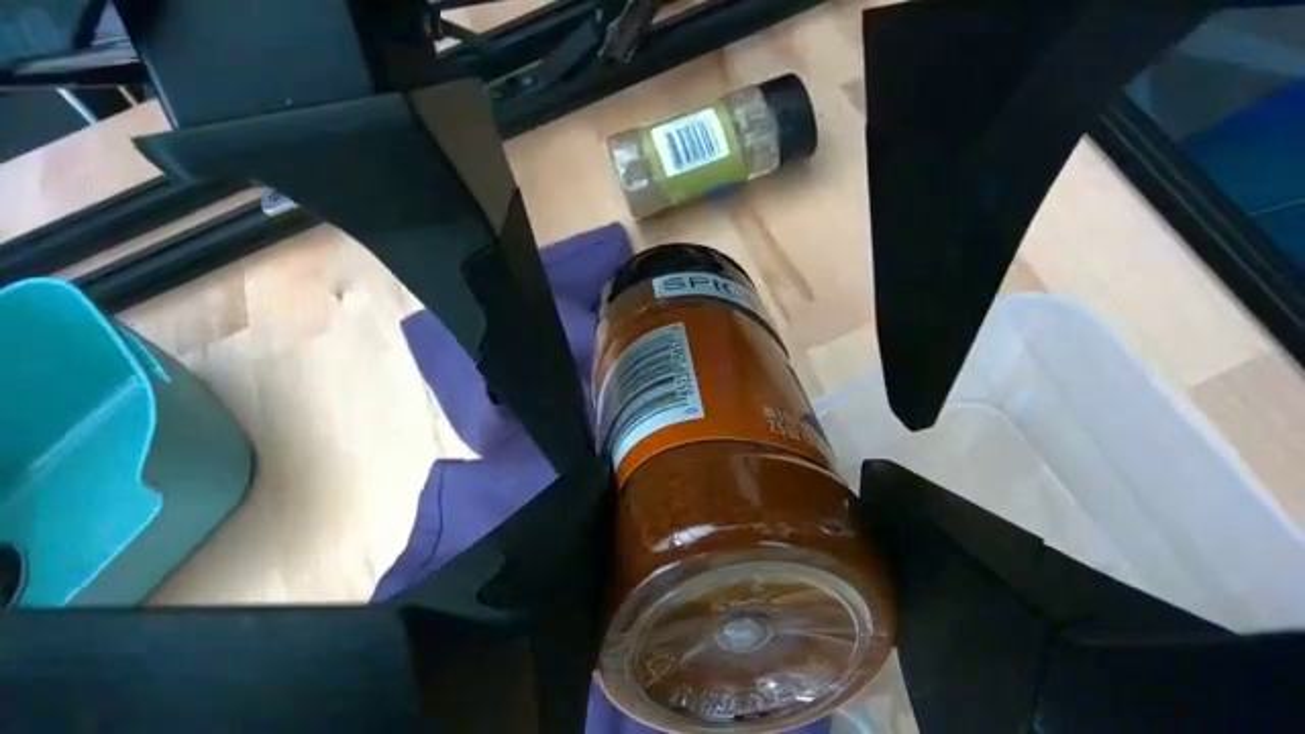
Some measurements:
Does the yellow label span more than 2.3 cm in width? Yes
versus the brown spice jar, is the yellow label farther or closer in camera depth? farther
vertically in the picture, does the yellow label go down or up to reach the brown spice jar? down
